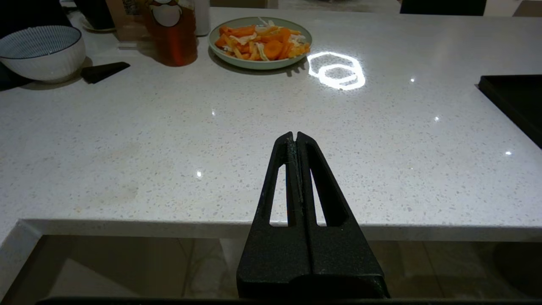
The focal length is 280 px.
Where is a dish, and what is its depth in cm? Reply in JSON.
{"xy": [243, 22], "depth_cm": 57.4}
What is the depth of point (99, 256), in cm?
45.2
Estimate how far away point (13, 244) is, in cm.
27.5
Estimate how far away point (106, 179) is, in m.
0.317
